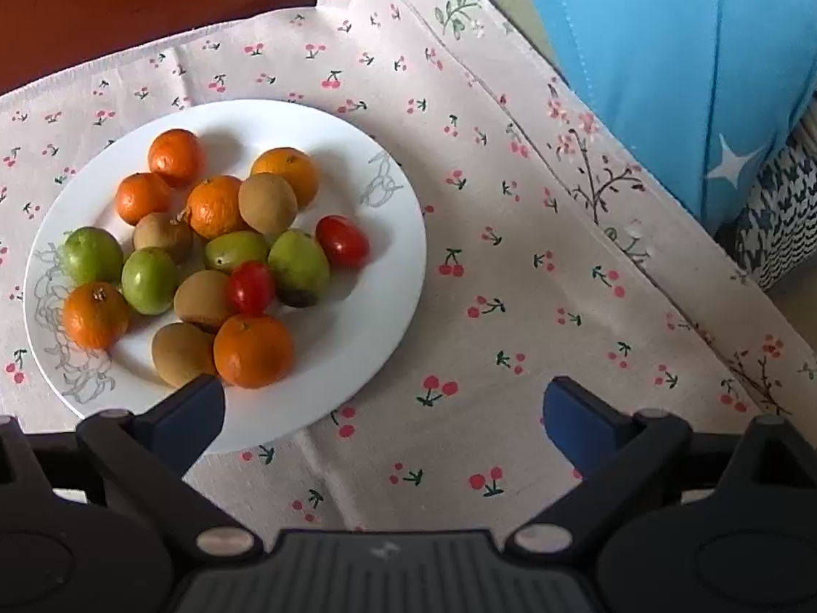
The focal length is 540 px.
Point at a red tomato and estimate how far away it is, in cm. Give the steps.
Location: (344, 243)
Opposite edges: (327, 216), (358, 267)
Span in the image = sqrt((358 - 327)^2 + (267 - 216)^2) = 60 px
True span: about 2.8 cm
Depth = focal length * true span / span in the image = 540 * 2.8 / 60 = 25.2 cm
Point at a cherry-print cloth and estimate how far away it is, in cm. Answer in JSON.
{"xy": [562, 263], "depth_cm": 25.4}
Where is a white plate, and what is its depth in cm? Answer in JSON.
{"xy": [344, 338], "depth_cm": 22.9}
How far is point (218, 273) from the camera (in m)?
0.226
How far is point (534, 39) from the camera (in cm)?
21.6
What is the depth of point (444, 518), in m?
0.193
